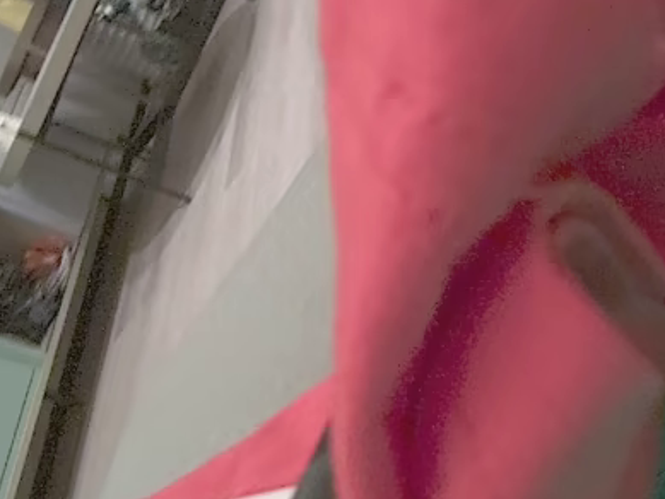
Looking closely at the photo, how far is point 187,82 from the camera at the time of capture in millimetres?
2997

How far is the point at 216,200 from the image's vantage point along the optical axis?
210.5cm

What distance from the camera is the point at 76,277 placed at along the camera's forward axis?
267.4 centimetres

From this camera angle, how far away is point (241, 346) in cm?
39.1

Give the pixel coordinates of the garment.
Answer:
(493, 117)
